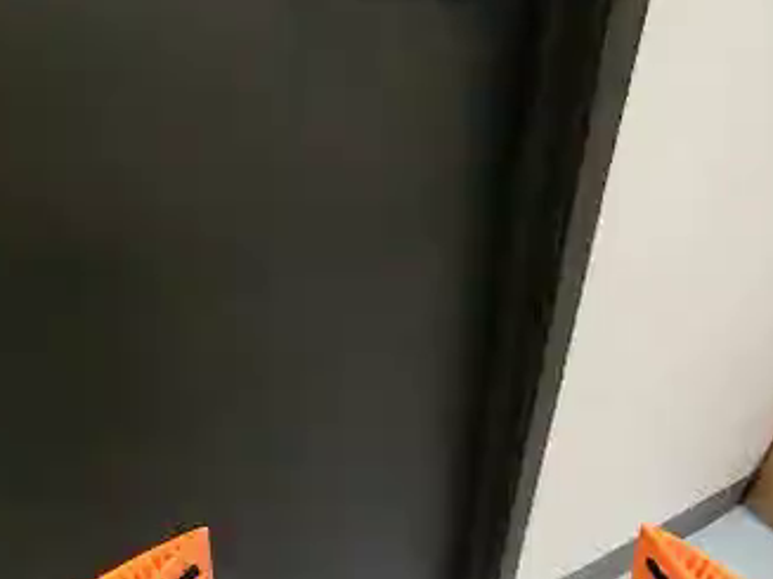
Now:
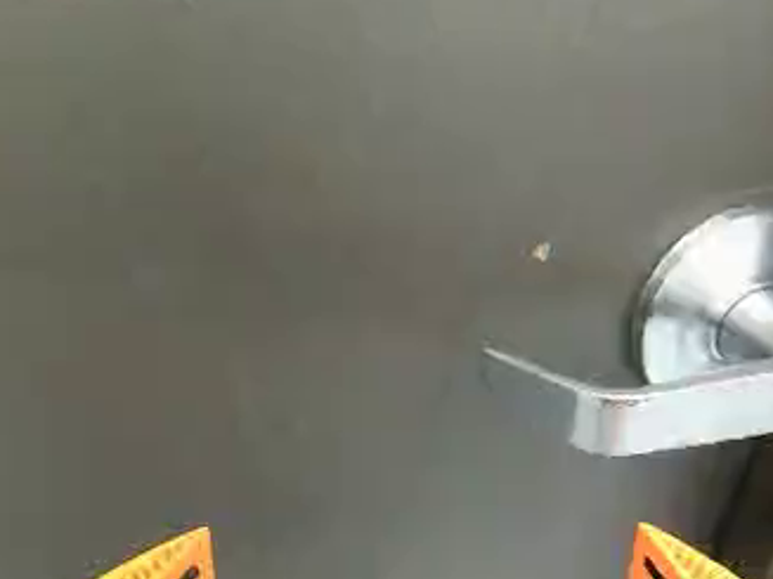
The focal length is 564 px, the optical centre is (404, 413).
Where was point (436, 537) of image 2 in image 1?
[313, 99]
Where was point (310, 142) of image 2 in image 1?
out of view
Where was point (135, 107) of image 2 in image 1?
out of view
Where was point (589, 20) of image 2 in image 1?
out of view
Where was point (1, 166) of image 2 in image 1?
out of view
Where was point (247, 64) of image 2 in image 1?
out of view
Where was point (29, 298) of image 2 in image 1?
out of view
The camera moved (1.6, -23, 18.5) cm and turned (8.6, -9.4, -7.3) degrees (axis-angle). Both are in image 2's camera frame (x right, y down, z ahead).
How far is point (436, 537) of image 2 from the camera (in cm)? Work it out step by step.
In image 1: (313, 99)
Lens distortion: small
With the camera's turn undone = (313, 99) rotated by (-8.6, 9.4, 7.3) degrees = (442, 201)
Disparity in y = 201 - 537 = -336 px
Pixels from centre = 201 - 413 = -212 px
Depth = (focal length * move down - pixels from centre * move ahead) / disparity = (564 * (-23) - (-212) * 18.5) / (-336) = (-12972 - (-3922)) / (-336) = -9050 / (-336) = 26.9 cm
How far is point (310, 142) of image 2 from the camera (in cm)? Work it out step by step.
In image 1: out of view, so can't triangulate
Estimated depth: about 16.6 cm
